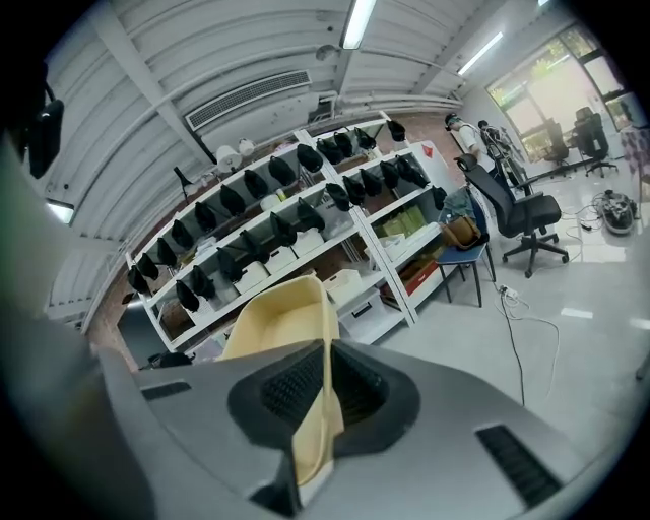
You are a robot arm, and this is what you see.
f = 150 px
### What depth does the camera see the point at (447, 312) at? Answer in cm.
Roughly 107.7 cm from the viewpoint.

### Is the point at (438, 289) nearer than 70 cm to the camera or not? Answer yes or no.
no

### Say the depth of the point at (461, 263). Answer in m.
Its depth is about 0.912 m.

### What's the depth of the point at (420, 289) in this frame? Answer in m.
Roughly 1.327 m.

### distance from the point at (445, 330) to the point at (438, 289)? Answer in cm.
roughly 57.1 cm

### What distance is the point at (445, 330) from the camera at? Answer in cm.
94.3 cm.

